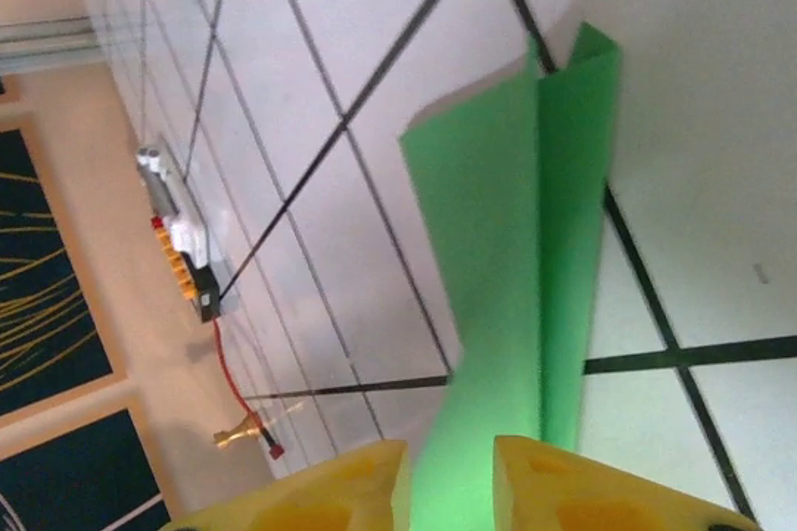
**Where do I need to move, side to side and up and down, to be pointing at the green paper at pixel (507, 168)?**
right 15 mm, then up 27 mm

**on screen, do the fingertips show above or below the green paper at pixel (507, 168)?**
below

